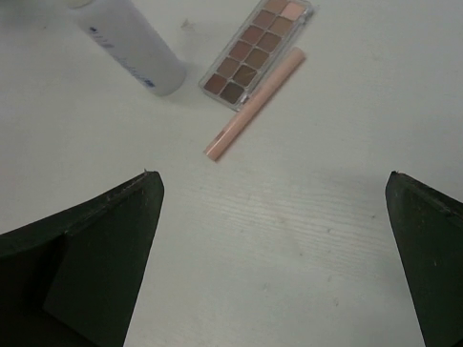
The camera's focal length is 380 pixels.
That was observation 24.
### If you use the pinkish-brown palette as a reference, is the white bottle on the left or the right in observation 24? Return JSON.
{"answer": "left"}

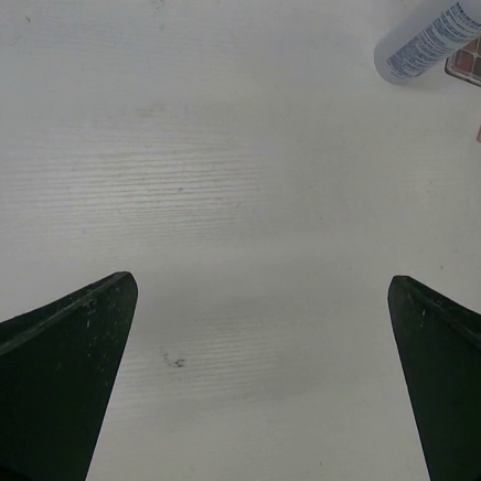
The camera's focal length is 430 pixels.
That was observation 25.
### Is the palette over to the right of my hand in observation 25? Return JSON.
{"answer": true}

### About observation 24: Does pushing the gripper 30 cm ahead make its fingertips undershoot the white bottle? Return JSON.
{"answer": false}

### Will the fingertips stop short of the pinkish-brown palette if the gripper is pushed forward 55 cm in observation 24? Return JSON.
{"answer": false}

